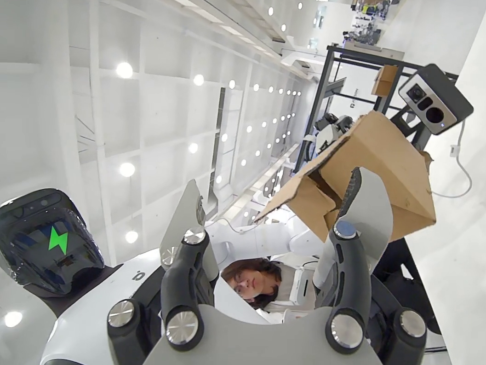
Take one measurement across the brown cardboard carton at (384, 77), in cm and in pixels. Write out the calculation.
Actual size ≈ 18.1 cm
Endpoints: (379, 95), (388, 65)
Size in pixels = √((388 - 379)² + (95 - 65)²) = 31 px
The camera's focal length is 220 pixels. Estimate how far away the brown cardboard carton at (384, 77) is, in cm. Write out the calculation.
Distance = focal length × actual size / size in pixels = 220 × 18.1 / 31 = 128.5 cm
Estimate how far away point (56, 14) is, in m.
2.169
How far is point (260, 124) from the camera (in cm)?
612.6
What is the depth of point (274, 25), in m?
4.875
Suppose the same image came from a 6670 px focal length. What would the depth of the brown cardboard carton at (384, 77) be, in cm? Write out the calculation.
Distance = focal length × actual size / size in pixels = 6670 × 18.1 / 31 = 3894.4 cm
